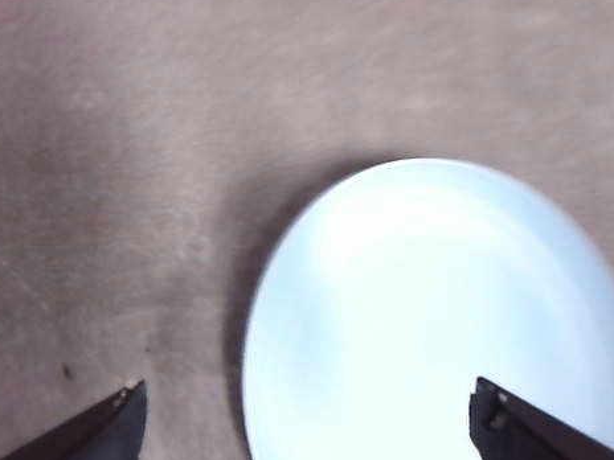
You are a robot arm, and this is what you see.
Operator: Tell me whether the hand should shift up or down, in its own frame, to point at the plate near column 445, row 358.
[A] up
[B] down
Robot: B
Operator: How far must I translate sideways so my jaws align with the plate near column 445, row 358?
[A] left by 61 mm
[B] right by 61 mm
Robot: B
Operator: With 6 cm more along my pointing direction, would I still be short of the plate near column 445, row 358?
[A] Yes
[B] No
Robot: A
